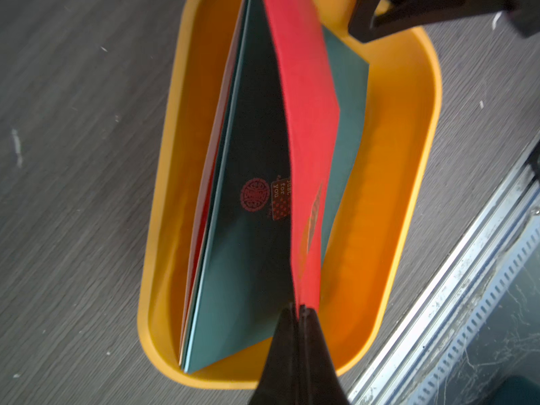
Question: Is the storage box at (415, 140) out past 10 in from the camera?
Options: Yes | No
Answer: No

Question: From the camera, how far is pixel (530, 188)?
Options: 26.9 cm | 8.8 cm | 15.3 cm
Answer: 26.9 cm

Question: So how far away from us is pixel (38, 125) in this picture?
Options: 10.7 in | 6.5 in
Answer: 6.5 in

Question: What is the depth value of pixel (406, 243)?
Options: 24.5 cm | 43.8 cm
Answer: 24.5 cm

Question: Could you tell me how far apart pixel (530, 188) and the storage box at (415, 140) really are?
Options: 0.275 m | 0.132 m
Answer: 0.275 m

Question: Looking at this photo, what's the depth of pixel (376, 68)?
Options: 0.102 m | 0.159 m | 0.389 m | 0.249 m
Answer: 0.159 m

